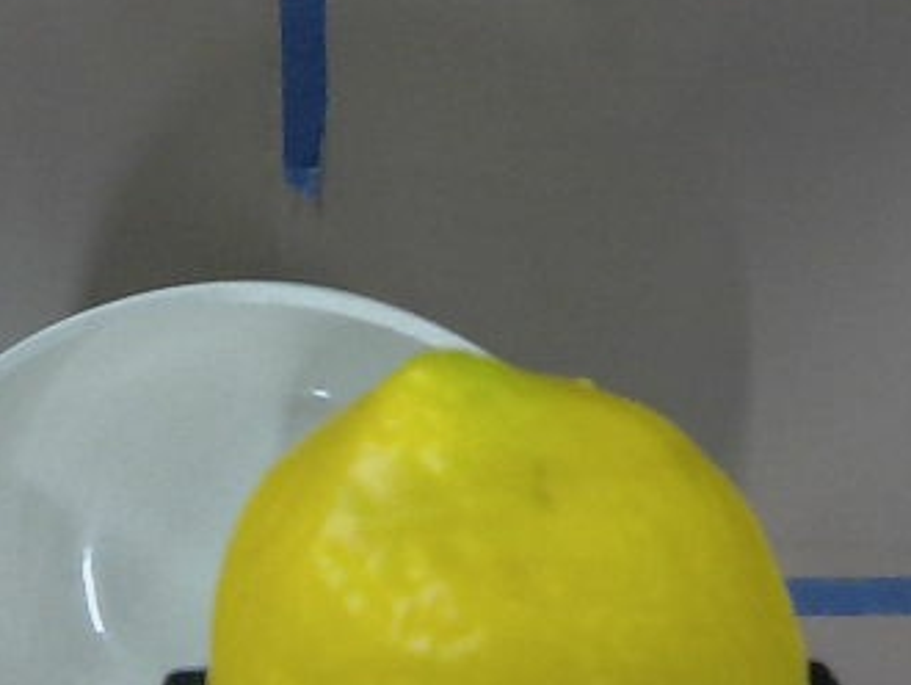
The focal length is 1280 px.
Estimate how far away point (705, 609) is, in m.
0.141
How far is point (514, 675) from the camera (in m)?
0.134
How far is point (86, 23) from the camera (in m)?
0.281
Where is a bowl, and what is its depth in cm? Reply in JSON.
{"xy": [40, 542], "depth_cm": 28.2}
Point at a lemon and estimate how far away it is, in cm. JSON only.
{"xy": [512, 664], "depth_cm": 13.4}
